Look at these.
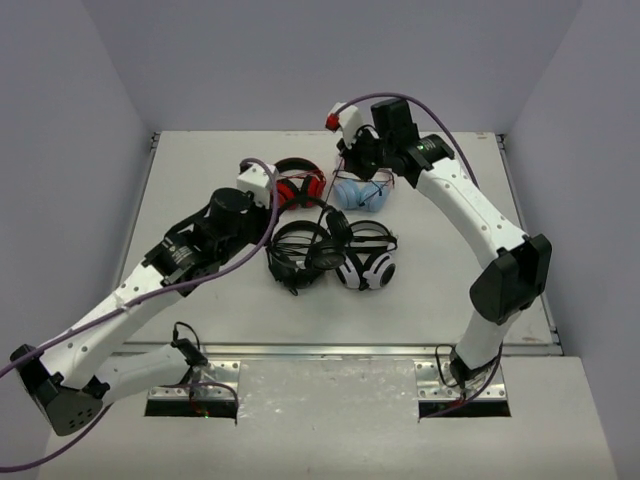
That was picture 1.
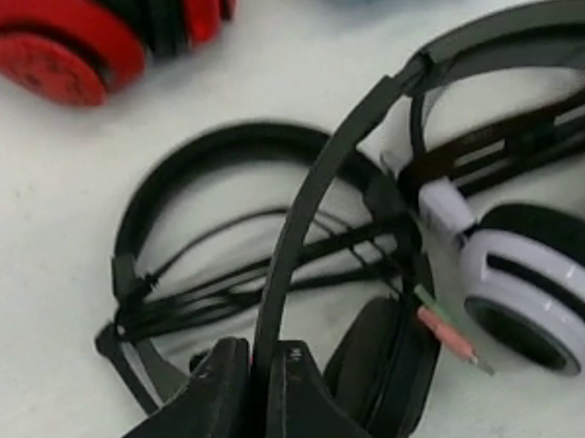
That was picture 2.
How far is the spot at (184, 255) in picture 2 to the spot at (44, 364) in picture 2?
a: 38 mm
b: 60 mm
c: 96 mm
c
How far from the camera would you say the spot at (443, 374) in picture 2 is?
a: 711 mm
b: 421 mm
b
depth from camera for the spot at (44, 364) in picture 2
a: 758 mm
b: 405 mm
b
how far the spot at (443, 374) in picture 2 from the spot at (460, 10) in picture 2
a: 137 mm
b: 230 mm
b
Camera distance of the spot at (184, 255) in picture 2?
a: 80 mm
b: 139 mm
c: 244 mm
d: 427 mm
d
